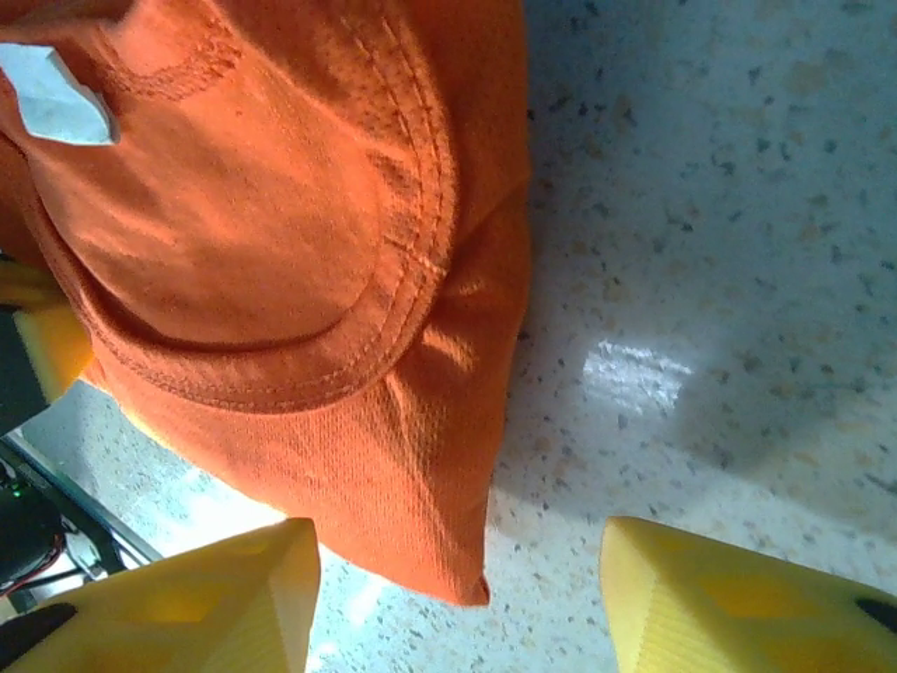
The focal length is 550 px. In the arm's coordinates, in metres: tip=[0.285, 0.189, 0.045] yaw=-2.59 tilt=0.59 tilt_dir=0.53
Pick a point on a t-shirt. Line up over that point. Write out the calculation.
T-shirt: at (407, 464)
Going straight down, the gripper lands at: (548, 441)
Error right in the picture: about -0.017 m
Error up in the picture: about 0.005 m, ignoring height (the point only appears below the landing spot because of the viewpoint)
Picture right, in the arm's axes = (cos(yaw), sin(yaw)) = (cos(-2.59), sin(-2.59)) = (-0.852, -0.524)
Picture up, in the arm's axes = (-sin(yaw), cos(yaw)) = (0.524, -0.852)
Move = error right * picture right + error up * picture up = -0.017 * (-0.852, -0.524) + 0.005 * (0.524, -0.852) = (0.017, 0.005) m
Goal = tip + move = (0.285, 0.189) + (0.017, 0.005) = (0.302, 0.194) m
Distance to move = sqrt(0.017^2 + 0.005^2) = 0.018 m
Lined up before the move (within 0.02 m)? 0.018 < 0.02, so yes
